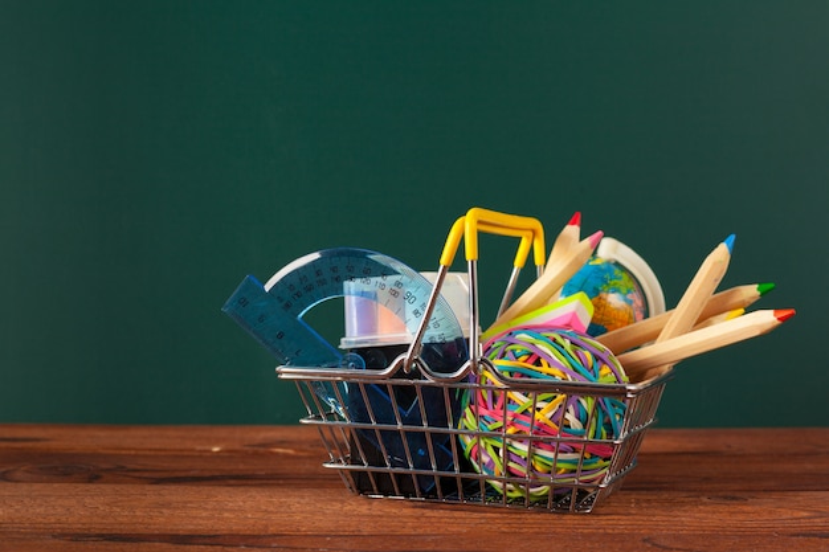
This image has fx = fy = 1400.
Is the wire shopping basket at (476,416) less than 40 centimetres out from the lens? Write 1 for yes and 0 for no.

0

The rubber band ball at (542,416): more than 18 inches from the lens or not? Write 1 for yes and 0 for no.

1

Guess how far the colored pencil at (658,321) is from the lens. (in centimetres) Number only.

63.0

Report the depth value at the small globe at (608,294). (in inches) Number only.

26.2

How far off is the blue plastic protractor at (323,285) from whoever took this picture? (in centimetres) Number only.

60.3

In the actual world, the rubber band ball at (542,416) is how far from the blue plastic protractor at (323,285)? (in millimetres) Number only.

109

